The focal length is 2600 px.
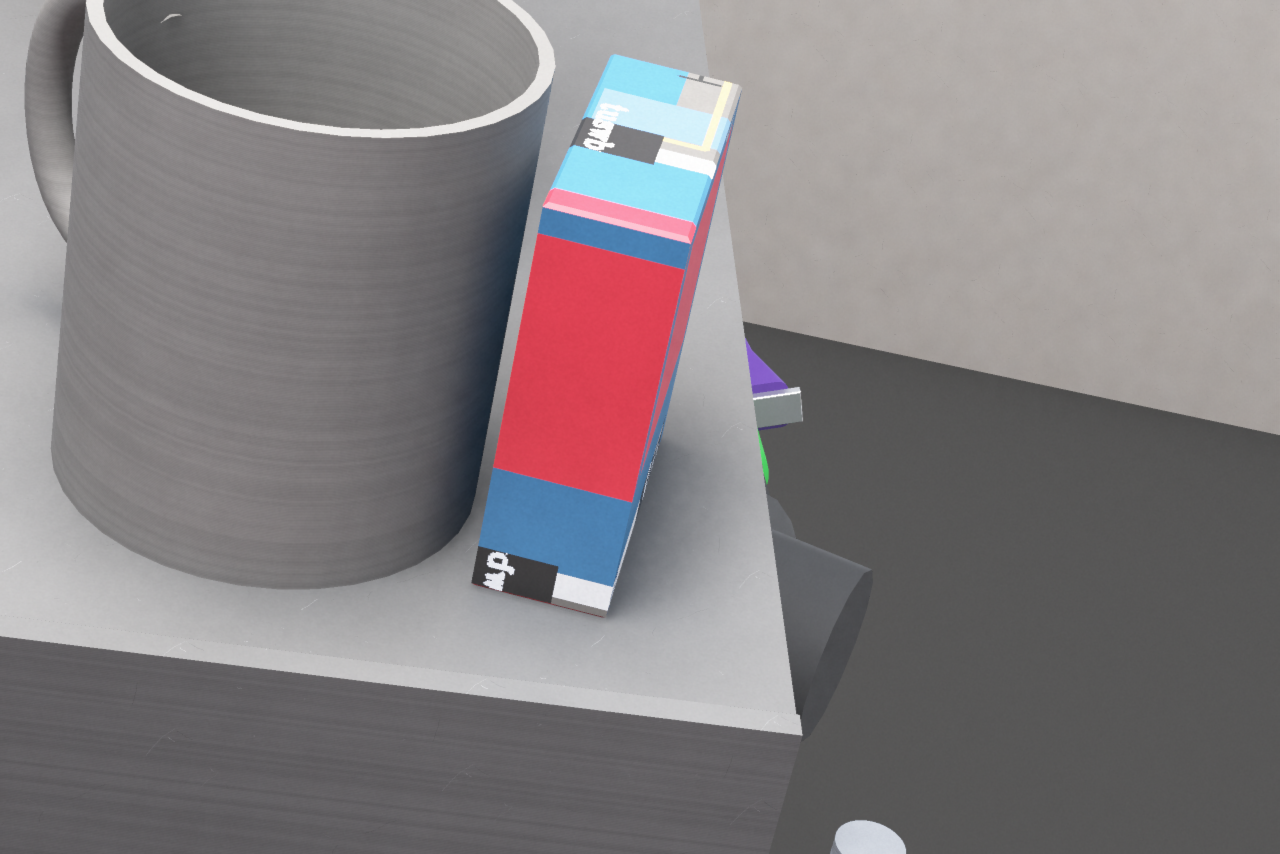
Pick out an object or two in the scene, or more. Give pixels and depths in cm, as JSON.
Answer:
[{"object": "mug", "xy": [283, 270], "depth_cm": 46.4}]

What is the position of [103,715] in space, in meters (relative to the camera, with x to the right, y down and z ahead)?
(-0.100, 0.054, 0.486)

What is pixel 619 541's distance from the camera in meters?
0.504

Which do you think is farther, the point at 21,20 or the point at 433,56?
the point at 21,20

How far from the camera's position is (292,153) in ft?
1.482

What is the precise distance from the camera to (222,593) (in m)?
0.499

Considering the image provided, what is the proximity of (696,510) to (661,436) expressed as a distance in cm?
2.5

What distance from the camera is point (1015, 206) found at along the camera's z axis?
376.7 cm

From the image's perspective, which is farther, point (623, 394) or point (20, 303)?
point (20, 303)

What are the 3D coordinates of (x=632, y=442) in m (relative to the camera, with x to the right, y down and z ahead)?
(-0.001, 0.003, 0.492)

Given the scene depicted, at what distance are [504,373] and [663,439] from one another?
40 millimetres

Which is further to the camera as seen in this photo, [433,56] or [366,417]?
[433,56]

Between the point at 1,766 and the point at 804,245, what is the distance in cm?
337.6

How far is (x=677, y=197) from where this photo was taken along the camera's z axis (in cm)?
48.1

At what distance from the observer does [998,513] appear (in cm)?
359.2

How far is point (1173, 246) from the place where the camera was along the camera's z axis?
3777 millimetres

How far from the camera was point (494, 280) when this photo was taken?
493 millimetres

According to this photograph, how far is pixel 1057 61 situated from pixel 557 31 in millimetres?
2988
